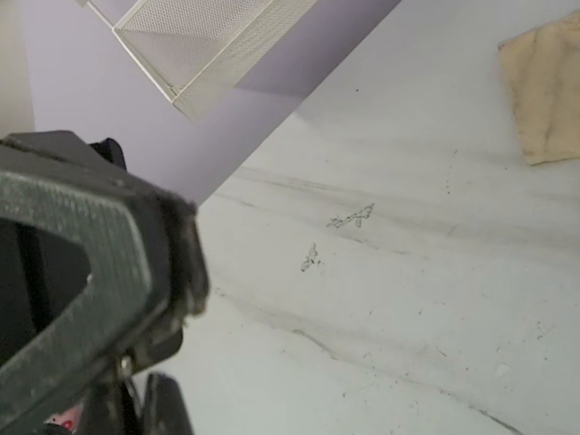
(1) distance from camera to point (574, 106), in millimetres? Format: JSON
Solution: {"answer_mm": 500}
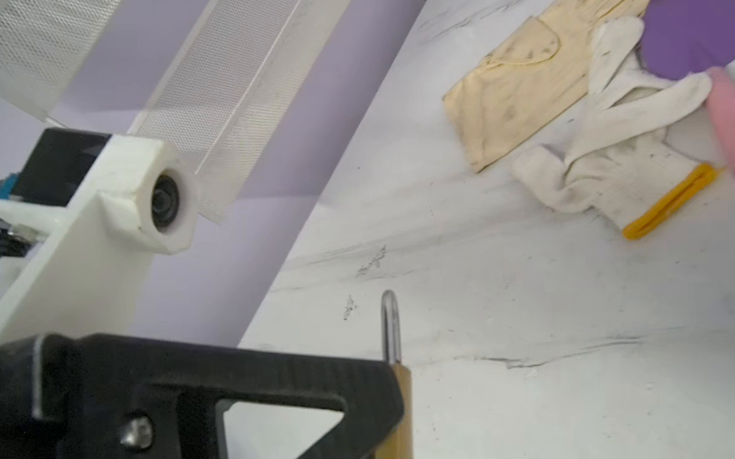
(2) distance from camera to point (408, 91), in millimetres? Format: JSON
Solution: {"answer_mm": 602}
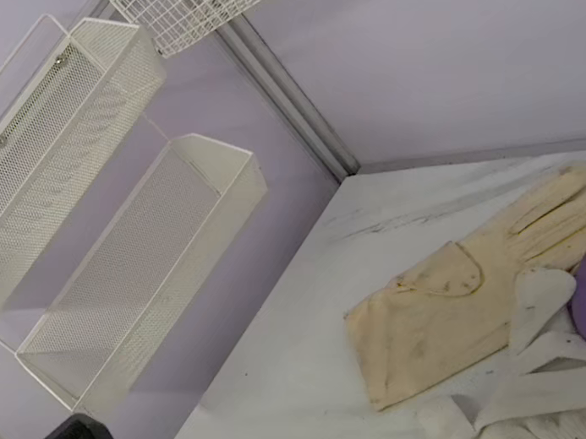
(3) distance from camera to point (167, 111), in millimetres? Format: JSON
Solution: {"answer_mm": 755}
